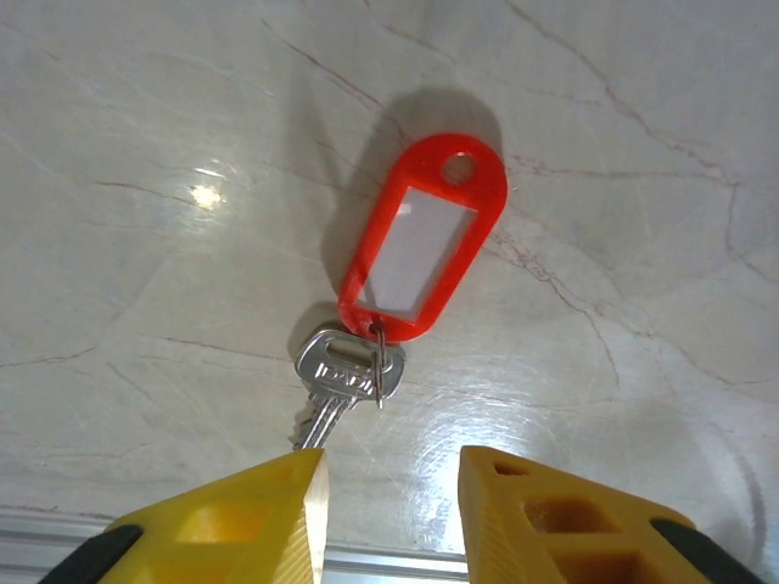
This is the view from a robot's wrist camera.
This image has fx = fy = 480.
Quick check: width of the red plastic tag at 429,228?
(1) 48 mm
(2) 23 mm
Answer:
2
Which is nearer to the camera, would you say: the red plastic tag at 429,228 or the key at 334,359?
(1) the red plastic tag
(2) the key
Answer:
1
